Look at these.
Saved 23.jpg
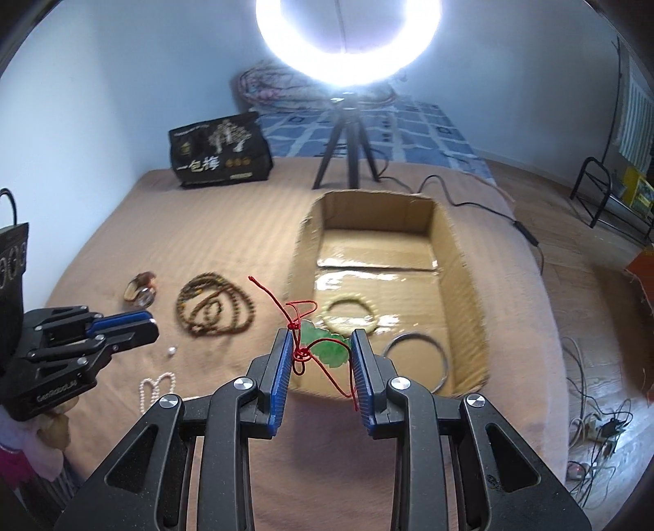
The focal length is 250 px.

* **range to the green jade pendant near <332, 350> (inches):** 5
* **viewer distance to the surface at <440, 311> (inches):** 10
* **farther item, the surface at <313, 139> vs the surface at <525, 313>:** surface at <313, 139>
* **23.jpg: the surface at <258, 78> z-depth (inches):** 34
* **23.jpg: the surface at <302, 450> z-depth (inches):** 7
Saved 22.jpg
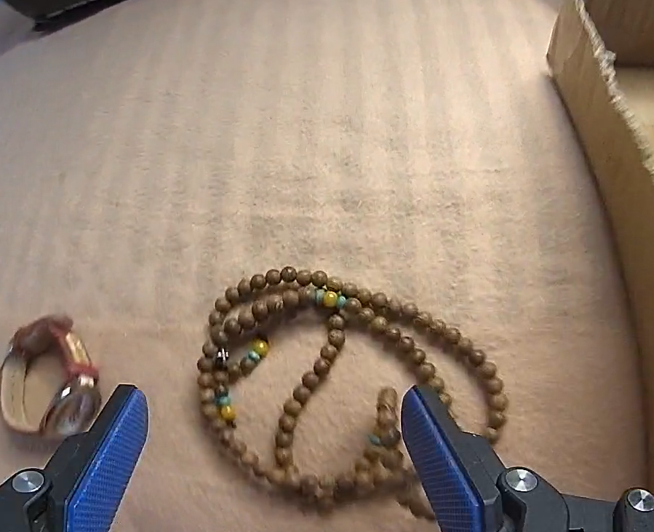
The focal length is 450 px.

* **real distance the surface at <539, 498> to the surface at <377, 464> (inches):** 4
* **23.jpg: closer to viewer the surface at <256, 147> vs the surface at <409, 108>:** surface at <256, 147>
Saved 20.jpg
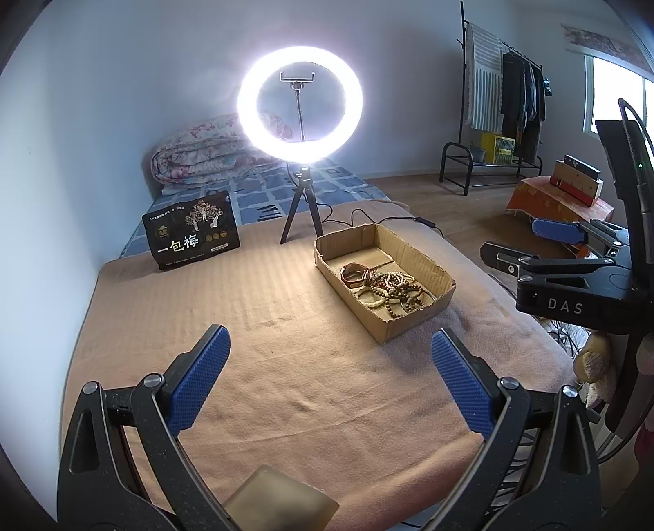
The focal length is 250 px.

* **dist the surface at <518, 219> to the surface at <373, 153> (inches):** 50
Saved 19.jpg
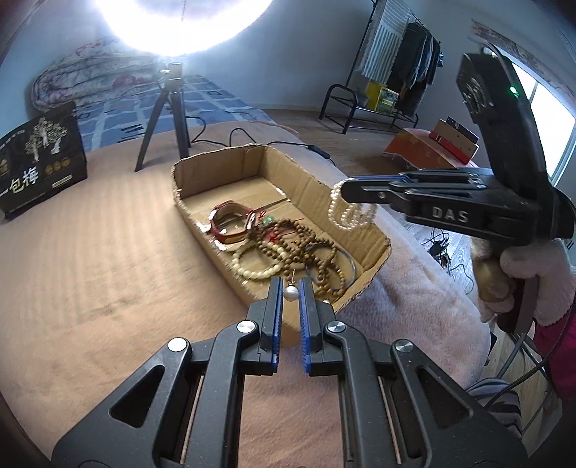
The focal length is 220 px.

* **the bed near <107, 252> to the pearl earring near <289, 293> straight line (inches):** 10
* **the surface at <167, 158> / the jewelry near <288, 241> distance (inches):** 11
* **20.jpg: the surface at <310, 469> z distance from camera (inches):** 9
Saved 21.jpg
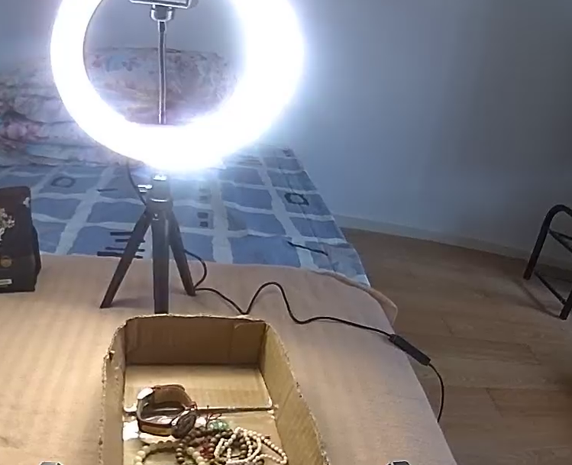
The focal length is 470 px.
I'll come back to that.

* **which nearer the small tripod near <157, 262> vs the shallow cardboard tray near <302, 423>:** shallow cardboard tray
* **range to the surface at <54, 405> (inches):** 16
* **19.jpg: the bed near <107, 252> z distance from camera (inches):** 8
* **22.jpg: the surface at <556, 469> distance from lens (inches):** 6
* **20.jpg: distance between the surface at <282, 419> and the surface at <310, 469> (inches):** 3
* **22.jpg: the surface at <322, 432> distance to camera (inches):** 6
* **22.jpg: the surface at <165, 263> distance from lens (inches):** 8
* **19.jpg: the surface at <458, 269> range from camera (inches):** 34
